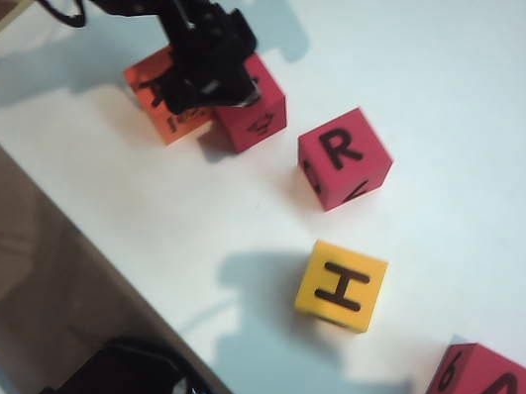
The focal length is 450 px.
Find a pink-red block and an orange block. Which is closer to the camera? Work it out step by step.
Pink-red block: at (346, 162), depth ≈ 32.6 cm
Orange block: at (171, 126), depth ≈ 38.7 cm
Comparison: 32.6 < 38.7
Closer to the camera: pink-red block
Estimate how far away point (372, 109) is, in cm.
38.8
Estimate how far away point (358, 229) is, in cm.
36.4
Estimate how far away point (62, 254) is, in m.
1.24
